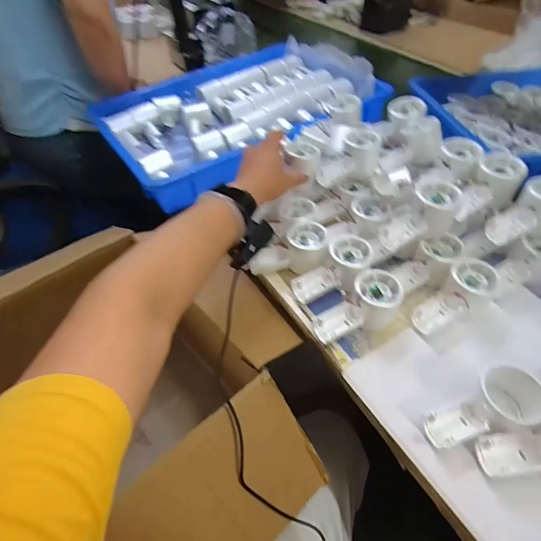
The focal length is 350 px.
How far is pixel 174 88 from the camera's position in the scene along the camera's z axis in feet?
2.76

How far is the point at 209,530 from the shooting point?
366mm

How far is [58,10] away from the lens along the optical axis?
2.343 ft

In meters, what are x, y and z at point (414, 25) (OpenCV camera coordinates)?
(0.525, -0.895, 1.293)

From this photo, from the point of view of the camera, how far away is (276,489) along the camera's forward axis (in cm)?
39.9

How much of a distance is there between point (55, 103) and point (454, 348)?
928 millimetres

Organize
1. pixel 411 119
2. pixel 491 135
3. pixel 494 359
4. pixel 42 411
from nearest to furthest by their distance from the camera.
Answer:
pixel 42 411, pixel 494 359, pixel 411 119, pixel 491 135

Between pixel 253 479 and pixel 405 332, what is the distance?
25.0cm

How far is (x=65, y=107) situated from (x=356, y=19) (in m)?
1.09

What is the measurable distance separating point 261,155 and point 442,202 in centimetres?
24.8

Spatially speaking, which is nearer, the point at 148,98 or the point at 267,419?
the point at 267,419

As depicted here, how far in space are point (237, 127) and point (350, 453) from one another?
25.14 inches

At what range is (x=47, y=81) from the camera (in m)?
0.78

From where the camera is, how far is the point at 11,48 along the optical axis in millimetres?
749

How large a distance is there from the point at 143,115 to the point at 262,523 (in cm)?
78.7

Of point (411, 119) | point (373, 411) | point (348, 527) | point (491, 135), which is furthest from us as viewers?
point (491, 135)

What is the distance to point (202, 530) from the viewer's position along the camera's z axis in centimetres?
36.3

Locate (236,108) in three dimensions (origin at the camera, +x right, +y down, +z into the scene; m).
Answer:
(-0.073, -0.346, 0.757)

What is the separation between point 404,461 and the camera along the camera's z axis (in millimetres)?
369

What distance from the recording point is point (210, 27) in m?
0.96

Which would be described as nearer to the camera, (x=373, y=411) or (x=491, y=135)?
(x=373, y=411)

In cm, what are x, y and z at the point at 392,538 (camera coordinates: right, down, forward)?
(20.0, 43.7, 57.8)

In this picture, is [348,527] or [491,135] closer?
[348,527]
